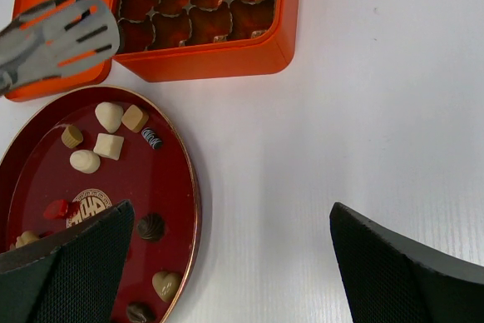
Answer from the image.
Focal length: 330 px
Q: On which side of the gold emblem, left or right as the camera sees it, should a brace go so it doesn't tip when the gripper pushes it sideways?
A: left
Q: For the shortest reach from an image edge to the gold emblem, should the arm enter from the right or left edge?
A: left
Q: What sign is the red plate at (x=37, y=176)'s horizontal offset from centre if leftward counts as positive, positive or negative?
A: positive
